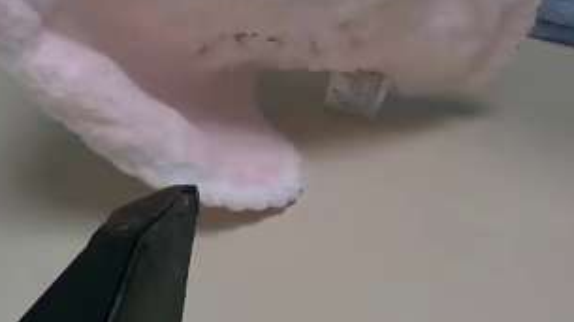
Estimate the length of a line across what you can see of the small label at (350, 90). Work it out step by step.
Actual size: about 2.4 cm
Endpoints: (330, 86), (383, 97)
Size in the image = sqrt((383 - 330)^2 + (97 - 86)^2) = 54 px
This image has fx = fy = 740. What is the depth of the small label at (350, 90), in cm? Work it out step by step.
Depth = focal length * actual size / size in the image = 740 * 2.4 / 54 = 32.9 cm
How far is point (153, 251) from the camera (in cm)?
9.8
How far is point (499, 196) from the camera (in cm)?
28.9
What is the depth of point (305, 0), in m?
0.243
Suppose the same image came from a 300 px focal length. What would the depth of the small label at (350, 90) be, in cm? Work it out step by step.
Depth = focal length * actual size / size in the image = 300 * 2.4 / 54 = 13.3 cm
